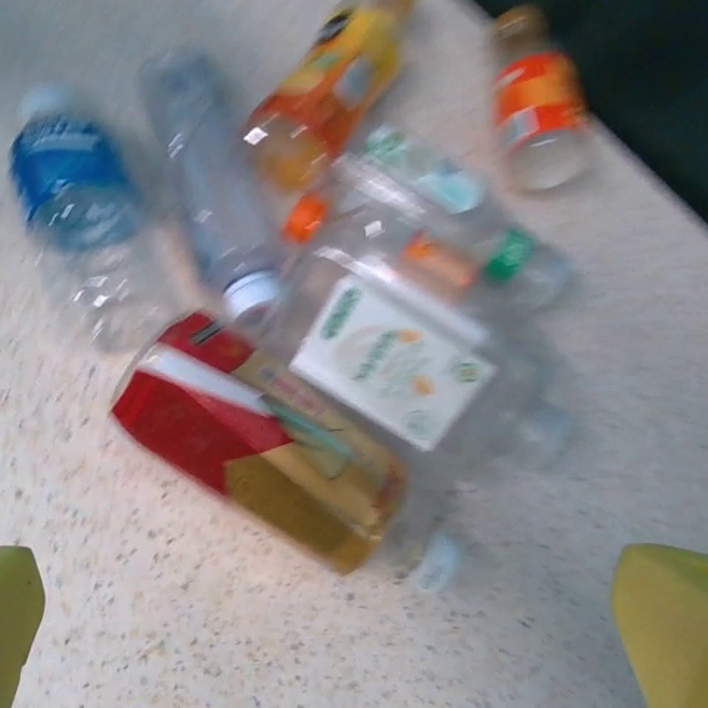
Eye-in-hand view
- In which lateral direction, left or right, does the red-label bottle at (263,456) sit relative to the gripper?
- My answer: left.
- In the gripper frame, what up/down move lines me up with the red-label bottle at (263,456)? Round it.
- Go 8 cm down.
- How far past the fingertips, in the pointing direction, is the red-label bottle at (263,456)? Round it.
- The red-label bottle at (263,456): 14 cm.
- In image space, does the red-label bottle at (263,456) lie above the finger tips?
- Yes.
